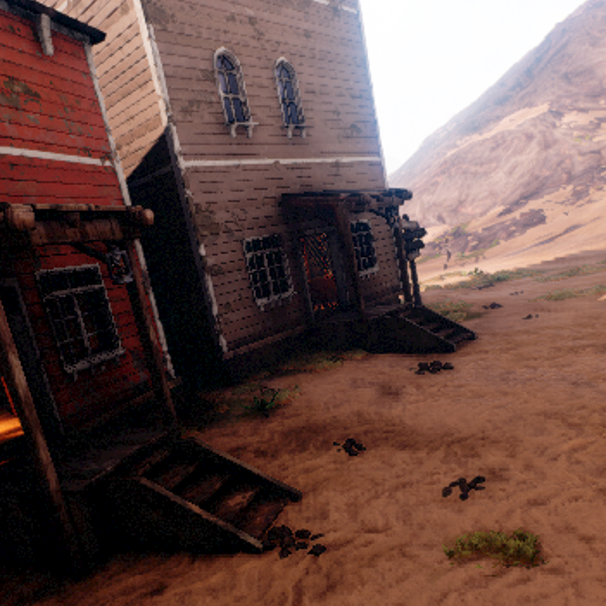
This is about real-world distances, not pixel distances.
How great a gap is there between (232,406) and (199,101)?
6605mm

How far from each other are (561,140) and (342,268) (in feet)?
141

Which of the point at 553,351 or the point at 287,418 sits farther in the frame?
the point at 553,351

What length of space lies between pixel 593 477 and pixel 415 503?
1.73 m

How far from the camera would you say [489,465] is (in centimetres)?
615

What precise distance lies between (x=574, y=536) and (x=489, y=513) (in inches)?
30.0

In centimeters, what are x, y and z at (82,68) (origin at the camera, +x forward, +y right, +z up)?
(985, -374, 384)

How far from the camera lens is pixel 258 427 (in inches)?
338

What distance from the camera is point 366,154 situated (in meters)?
17.3

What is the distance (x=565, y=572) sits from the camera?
13.1 feet

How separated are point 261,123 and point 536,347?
801cm

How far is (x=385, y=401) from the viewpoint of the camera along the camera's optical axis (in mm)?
9283

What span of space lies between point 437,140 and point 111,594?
261 feet

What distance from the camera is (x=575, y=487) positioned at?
5271 millimetres

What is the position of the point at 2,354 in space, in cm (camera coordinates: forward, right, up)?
(496, -280, -49)

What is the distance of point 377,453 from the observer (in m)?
7.14

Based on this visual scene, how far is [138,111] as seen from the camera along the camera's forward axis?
12233 millimetres

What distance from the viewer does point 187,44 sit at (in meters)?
12.4

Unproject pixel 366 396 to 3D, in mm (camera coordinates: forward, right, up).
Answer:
(9580, 1101, -1672)

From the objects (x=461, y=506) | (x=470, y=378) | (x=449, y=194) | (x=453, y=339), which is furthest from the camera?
(x=449, y=194)

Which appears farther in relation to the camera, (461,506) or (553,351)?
(553,351)

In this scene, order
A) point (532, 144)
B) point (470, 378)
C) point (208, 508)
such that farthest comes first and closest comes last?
point (532, 144)
point (470, 378)
point (208, 508)

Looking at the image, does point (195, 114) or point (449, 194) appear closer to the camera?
point (195, 114)
